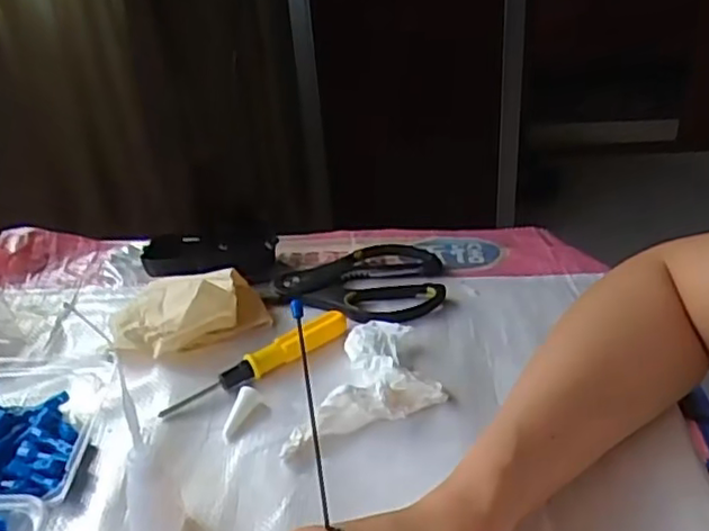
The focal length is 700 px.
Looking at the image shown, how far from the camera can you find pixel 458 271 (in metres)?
0.583

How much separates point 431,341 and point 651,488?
0.177 meters

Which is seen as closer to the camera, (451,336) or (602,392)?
(602,392)

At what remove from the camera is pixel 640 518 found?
362 mm

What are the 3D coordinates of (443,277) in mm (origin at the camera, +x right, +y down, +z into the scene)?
(73, 10, 566)

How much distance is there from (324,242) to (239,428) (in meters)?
0.232

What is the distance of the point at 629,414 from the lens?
0.395 metres

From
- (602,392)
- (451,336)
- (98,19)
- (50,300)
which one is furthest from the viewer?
(98,19)

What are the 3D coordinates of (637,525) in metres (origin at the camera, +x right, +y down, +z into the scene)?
(0.146, 0.134, 0.358)

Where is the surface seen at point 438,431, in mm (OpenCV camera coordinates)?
(51, 102, 427)

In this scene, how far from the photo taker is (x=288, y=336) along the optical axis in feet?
1.612

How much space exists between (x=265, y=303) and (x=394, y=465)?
0.192m

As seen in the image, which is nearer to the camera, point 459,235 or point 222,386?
point 222,386

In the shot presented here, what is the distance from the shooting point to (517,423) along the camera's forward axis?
0.347 meters

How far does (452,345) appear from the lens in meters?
0.498

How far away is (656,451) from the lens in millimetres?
392

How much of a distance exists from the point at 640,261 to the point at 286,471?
260mm

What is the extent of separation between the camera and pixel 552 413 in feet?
1.174

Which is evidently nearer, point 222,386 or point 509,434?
point 509,434

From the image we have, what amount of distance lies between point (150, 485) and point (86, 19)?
1.255 metres

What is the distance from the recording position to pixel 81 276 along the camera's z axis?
2.001 feet

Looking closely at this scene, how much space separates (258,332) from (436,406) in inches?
6.09

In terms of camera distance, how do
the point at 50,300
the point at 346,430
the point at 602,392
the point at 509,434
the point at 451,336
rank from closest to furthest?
the point at 509,434 < the point at 602,392 < the point at 346,430 < the point at 451,336 < the point at 50,300
